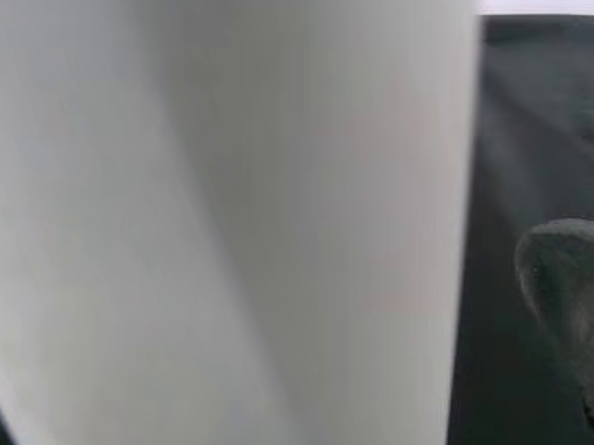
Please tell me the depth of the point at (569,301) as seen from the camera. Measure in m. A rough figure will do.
Roughly 0.08 m.
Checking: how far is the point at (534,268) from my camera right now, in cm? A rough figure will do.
It's roughly 8 cm from the lens.
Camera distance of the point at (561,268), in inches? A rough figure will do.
Depth: 3 in.
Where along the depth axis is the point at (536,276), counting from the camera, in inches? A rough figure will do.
I'd say 3 in.
